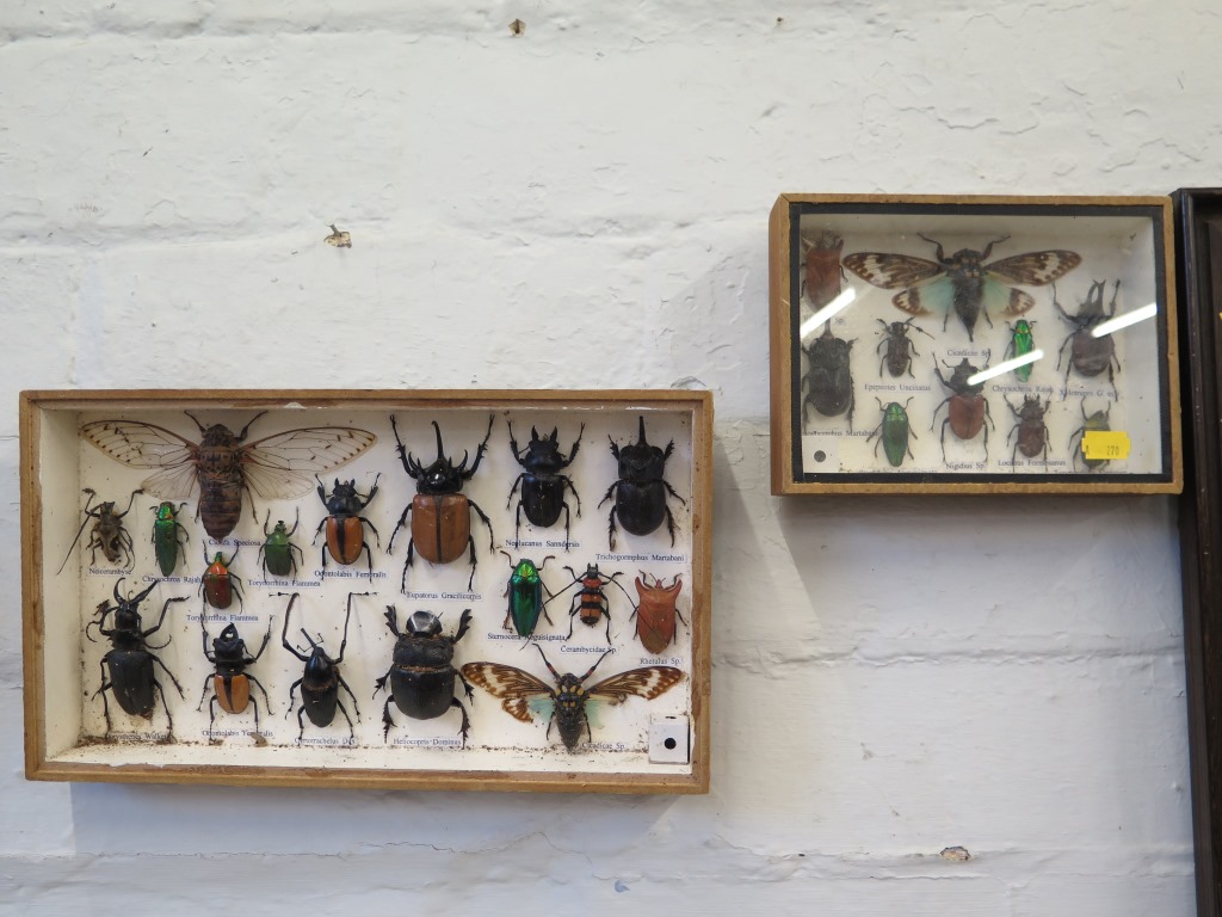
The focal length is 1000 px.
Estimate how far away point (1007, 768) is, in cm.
49.7
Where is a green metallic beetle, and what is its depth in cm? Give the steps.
Position in the image: (525, 596)
Endpoints: (522, 635), (528, 559)
Size in the image = sqrt((528 - 522)**2 + (635 - 559)**2) = 76 px
Physical size ~ 3.8 cm
Depth = focal length * physical size / size in the image = 1000 * 3.8 / 76 = 50.0 cm
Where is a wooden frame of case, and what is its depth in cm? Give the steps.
Position in the image: (352, 757)
Endpoints: (24, 601), (709, 586)
Size in the image = sqrt((709 - 24)**2 + (601 - 586)**2) = 685 px
Physical size ~ 32.7 cm
Depth = focal length * physical size / size in the image = 1000 * 32.7 / 685 = 47.7 cm
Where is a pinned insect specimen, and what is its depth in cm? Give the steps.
Position in the image: (227, 462)
Endpoints: (81, 434), (376, 441)
Size in the image = sqrt((376 - 81)**2 + (441 - 434)**2) = 295 px
Physical size ~ 14.7 cm
Depth = focal length * physical size / size in the image = 1000 * 14.7 / 295 = 49.8 cm
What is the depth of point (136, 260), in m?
0.509
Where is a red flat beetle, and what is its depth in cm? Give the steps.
Position in the image: (658, 613)
Endpoints: (655, 654), (658, 578)
Size in the image = sqrt((658 - 655)**2 + (654 - 578)**2) = 76 px
Physical size ~ 3.7 cm
Depth = focal length * physical size / size in the image = 1000 * 3.7 / 76 = 48.7 cm
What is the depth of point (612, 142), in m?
0.503
